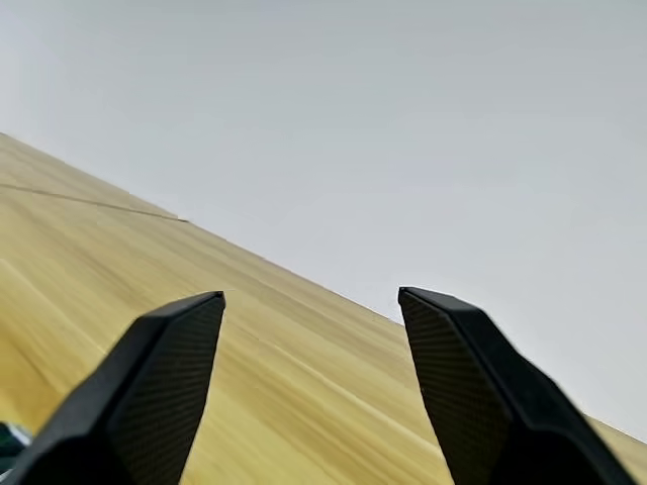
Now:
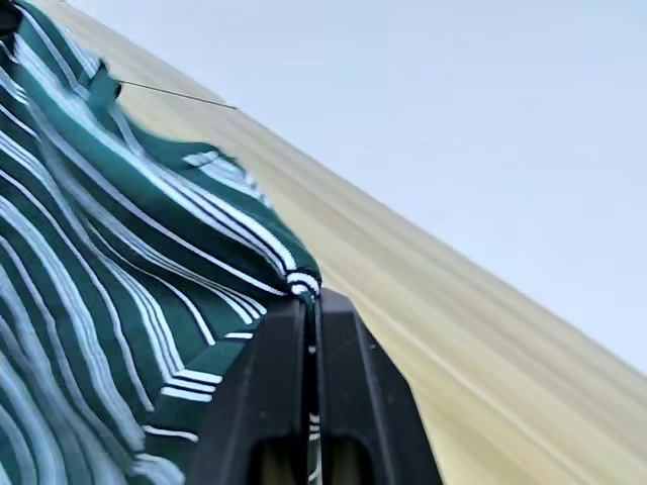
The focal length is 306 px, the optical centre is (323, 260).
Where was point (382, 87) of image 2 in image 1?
[334, 187]
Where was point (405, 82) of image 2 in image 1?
[355, 181]
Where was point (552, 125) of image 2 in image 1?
[497, 205]
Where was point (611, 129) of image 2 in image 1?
[551, 203]
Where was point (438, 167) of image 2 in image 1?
[399, 253]
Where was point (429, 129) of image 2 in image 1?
[384, 220]
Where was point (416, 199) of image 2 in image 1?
[383, 287]
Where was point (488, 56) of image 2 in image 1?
[426, 154]
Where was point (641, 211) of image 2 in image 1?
[604, 272]
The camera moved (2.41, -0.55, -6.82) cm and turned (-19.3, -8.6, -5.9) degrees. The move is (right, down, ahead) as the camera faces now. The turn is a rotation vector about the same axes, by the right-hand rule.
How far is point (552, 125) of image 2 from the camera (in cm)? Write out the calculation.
Same point in image 1: (497, 205)
Lens distortion: small
Without the rotation = (497, 205) rotated by (19.3, 8.6, 5.9) degrees = (605, 100)
Parallax in x = 605 − 552 = 53 px
Pixels from centre = 605 − 323 = 282 px
Depth = (focal length × move right − pixels from centre × move ahead) ÷ parallax = (306 × 2.41 − 282 × (-6.82)) ÷ 53 = (737.46 − (-1923.24)) ÷ 53 = 2660.7 ÷ 53 = 50.2 cm
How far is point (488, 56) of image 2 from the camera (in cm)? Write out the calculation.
Same point in image 1: (426, 154)
Lens distortion: small
Without the rotation = (426, 154) rotated by (19.3, 8.6, 5.9) degrees = (529, 21)
Parallax in x = 529 − 488 = 41 px
Pixels from centre = 529 − 323 = 206 px
Depth = (focal length × move right − pixels from centre × move ahead) ÷ parallax = (306 × 2.41 − 206 × (-6.82)) ÷ 41 = (737.46 − (-1404.92)) ÷ 41 = 2142.38 ÷ 41 = 52.3 cm
